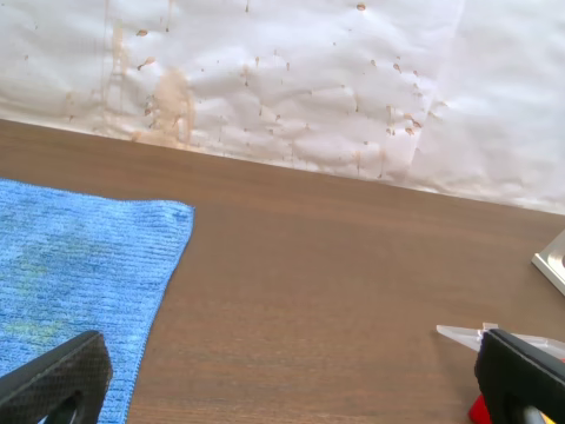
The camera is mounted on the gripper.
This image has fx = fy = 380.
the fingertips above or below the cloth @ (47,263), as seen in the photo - below
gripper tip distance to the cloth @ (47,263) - 312 millimeters
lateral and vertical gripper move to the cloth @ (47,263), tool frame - 219 millimeters to the left and 113 millimeters down
